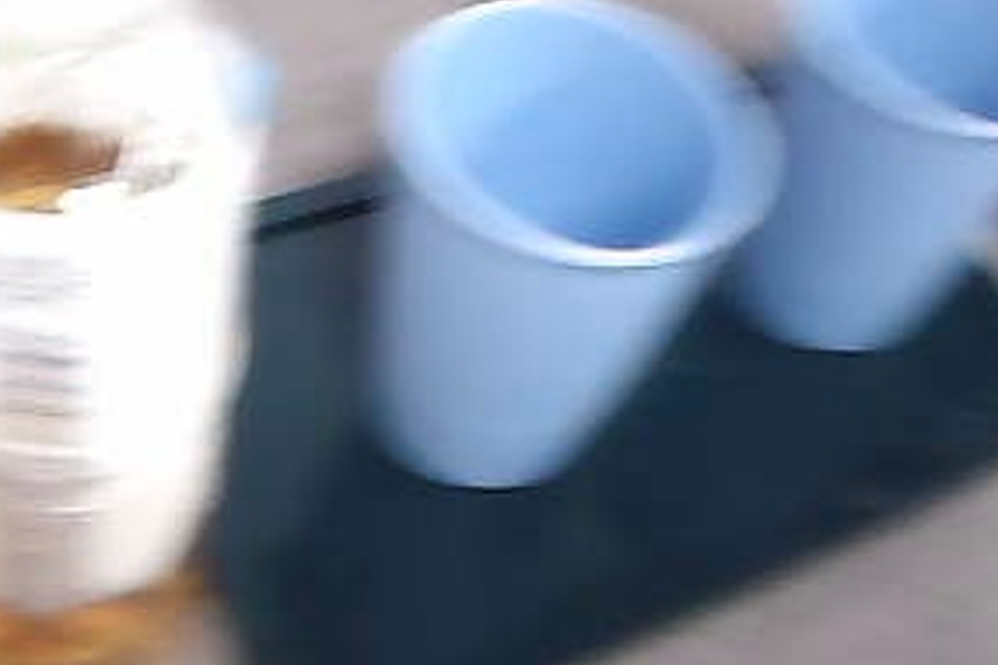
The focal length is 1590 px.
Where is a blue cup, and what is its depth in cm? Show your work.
Position in the image: (579, 152)
Opposite edges: (560, 468), (589, 0)
Apparent span = √((589 - 560)² + (468 - 0)²) = 469 px
True span ≈ 12.2 cm
Depth = focal length × true span / apparent span = 1590 × 12.2 / 469 = 41.4 cm
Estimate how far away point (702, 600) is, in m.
0.404
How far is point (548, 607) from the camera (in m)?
0.395
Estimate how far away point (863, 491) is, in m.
0.438
